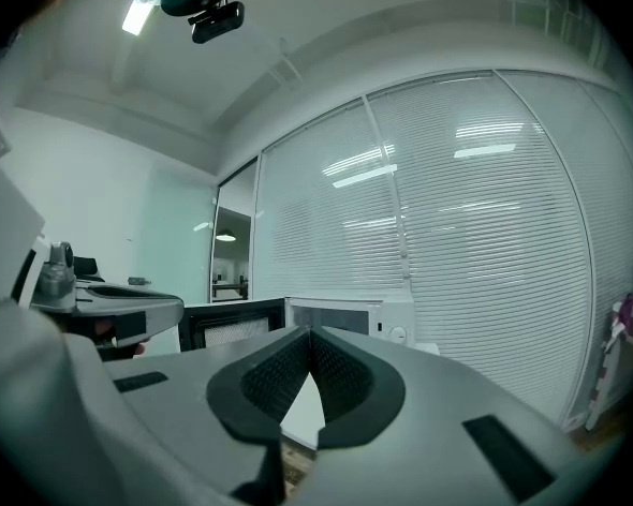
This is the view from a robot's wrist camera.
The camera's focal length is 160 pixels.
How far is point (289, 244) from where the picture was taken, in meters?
Maybe 1.131 meters.

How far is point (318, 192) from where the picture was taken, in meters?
Maybe 1.050 meters.

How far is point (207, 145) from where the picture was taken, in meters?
Maybe 1.914 meters.

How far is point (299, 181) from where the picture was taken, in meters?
Maybe 1.158 meters.

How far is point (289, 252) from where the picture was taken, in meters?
Maybe 1.122 meters.

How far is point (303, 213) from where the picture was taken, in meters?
Maybe 1.099 meters.

